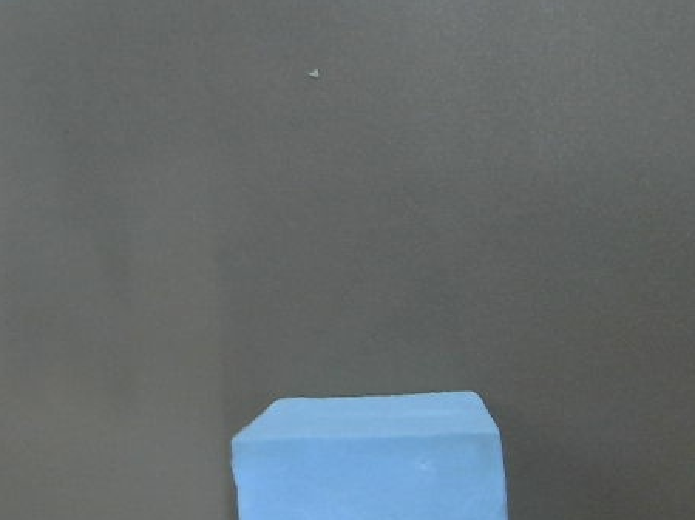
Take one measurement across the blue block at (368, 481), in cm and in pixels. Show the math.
Real span ≈ 5.7 cm
Edges: (236, 486), (503, 476)
Span in pixels = √((503 - 236)² + (486 - 476)²) = 267 px
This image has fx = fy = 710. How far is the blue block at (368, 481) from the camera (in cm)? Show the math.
Distance = focal length × real span / span in pixels = 710 × 5.7 / 267 = 15.2 cm
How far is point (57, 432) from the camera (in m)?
0.232
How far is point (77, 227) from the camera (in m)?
0.240
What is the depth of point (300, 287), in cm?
22.3
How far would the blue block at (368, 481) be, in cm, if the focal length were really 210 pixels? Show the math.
Distance = focal length × real span / span in pixels = 210 × 5.7 / 267 = 4.5 cm
